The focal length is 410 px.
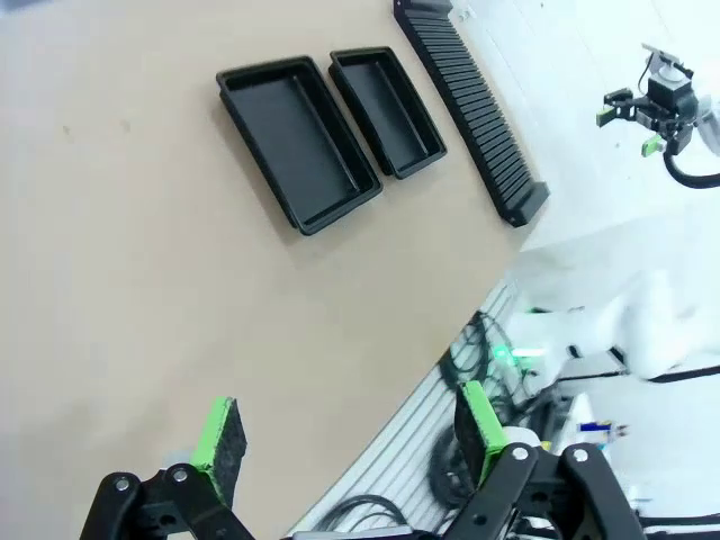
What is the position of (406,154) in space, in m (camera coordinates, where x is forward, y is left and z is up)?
(0.558, -0.067, 0.171)

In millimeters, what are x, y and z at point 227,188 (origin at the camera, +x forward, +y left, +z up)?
(373, 127, 84)

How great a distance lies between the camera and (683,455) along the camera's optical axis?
172.5 centimetres

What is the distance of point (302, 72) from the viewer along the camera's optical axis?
1.453 ft

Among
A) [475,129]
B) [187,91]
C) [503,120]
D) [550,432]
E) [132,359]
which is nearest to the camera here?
[132,359]

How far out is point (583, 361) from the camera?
2.045 meters

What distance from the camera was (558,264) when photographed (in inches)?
74.31

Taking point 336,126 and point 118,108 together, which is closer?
point 118,108

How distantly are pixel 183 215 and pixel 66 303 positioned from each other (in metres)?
0.131

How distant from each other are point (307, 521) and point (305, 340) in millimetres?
309

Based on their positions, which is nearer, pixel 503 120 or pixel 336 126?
pixel 336 126

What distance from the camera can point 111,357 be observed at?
0.274m

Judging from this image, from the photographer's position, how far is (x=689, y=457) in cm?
170.0

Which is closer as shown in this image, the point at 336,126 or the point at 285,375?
the point at 285,375

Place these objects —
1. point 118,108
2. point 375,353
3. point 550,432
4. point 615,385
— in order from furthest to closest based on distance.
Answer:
point 615,385, point 550,432, point 375,353, point 118,108

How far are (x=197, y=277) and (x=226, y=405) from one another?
0.772ft

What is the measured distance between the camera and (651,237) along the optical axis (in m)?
1.502

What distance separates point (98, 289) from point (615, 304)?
90.4 cm

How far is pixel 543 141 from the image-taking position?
168.3 centimetres

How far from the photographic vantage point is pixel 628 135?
1.406 meters

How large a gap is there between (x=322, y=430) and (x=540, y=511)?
32.0 centimetres

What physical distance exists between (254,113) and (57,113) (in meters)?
0.208

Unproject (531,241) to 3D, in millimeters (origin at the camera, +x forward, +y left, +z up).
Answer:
(1944, -877, 173)
